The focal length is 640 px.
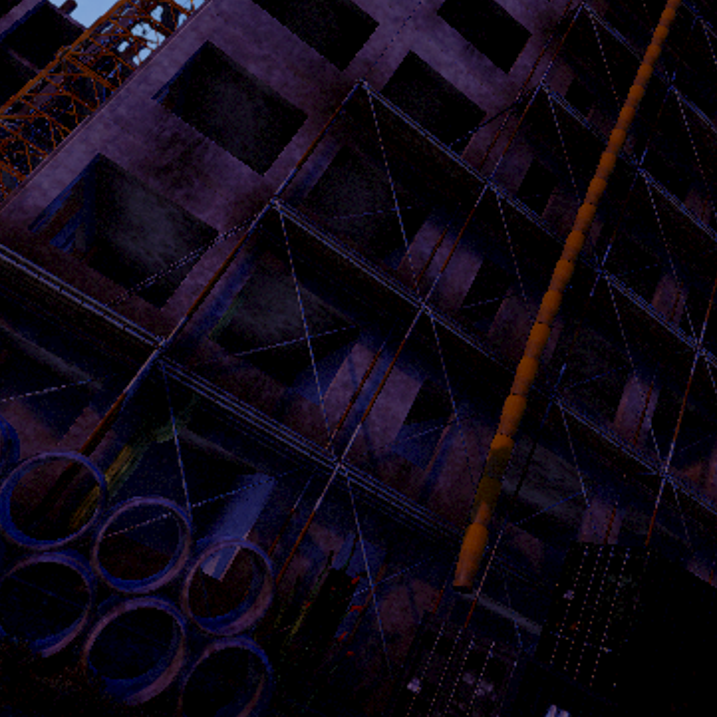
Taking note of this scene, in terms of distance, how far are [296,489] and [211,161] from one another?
7704 mm

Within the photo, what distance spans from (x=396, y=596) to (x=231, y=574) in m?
3.68

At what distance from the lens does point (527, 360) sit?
14.1 metres

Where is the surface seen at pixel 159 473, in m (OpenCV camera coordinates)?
(-5.96, 3.46, 21.27)

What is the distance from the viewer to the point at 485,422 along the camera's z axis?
53.8 ft

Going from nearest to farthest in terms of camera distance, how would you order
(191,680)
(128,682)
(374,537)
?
(128,682)
(191,680)
(374,537)

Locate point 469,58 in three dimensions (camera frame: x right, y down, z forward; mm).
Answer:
(3394, -9169, 18392)

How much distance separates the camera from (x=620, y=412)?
18.2 metres

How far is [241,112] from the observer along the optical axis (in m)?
18.3

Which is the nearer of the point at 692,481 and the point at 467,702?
the point at 467,702

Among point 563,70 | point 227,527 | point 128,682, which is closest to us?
point 128,682

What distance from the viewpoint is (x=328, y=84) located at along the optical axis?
16.5 m

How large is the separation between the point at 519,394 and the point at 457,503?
11.8 feet

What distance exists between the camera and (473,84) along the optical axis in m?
18.3

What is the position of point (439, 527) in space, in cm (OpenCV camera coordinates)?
(186, 366, 1421)

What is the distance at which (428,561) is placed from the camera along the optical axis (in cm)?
1524

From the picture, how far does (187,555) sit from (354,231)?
13910 mm

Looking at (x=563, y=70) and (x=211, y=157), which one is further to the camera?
(x=563, y=70)

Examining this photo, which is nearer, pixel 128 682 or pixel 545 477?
pixel 128 682

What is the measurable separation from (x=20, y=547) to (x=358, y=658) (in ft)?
26.9

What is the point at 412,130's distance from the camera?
1552 centimetres

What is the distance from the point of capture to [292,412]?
1475 centimetres

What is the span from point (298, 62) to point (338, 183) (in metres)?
3.78
